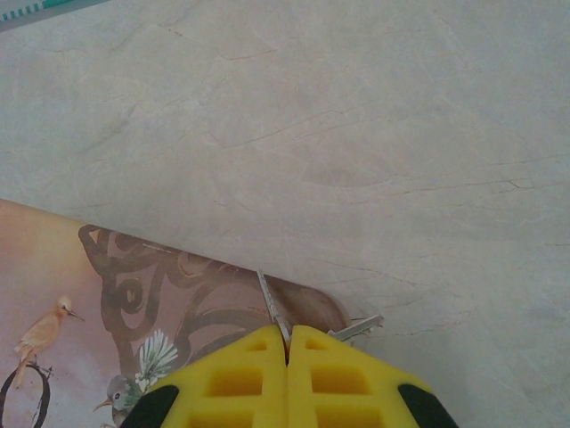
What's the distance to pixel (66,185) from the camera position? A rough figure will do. 27cm.
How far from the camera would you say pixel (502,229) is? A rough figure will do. 17cm.
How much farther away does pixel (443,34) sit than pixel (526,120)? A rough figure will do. 3cm.
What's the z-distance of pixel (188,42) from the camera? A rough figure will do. 27cm.
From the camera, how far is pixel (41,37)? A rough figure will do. 34cm.
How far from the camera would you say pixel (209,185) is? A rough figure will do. 23cm.
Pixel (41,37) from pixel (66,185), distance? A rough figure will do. 18cm.
